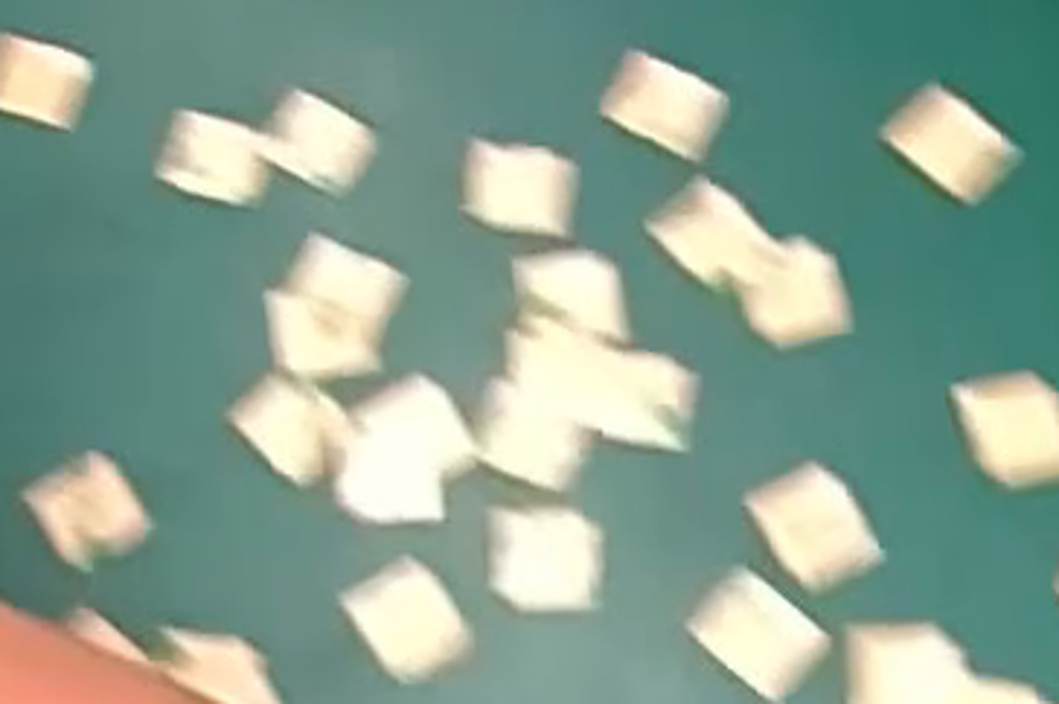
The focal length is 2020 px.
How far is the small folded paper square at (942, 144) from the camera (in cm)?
37.4
